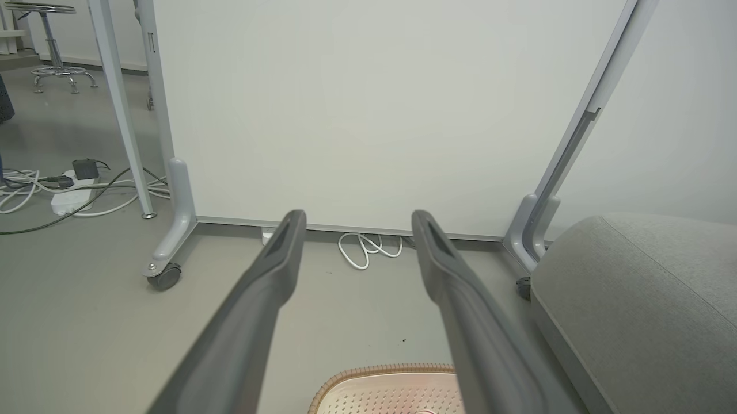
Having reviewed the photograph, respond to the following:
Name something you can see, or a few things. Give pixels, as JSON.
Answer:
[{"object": "looped white cable", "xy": [368, 249]}]

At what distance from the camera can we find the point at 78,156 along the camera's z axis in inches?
41.68

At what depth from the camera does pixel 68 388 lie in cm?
42.1

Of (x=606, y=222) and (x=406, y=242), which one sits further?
(x=406, y=242)

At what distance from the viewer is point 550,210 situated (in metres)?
0.83

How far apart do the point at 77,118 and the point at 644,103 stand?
2292 mm

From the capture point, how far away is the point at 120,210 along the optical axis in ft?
2.68

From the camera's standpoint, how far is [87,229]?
728 mm

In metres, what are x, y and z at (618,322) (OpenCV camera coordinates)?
(0.397, 0.197, 0.428)

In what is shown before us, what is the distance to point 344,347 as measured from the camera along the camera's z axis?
22.49 inches

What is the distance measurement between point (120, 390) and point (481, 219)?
87.9 cm

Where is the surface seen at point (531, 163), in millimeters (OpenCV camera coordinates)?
(437, -95, 745)

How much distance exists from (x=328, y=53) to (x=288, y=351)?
60.1cm

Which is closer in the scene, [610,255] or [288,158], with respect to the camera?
[610,255]

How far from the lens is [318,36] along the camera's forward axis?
0.55 metres

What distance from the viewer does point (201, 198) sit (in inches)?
27.91

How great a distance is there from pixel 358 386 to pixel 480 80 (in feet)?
2.08

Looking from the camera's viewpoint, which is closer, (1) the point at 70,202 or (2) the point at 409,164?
(2) the point at 409,164
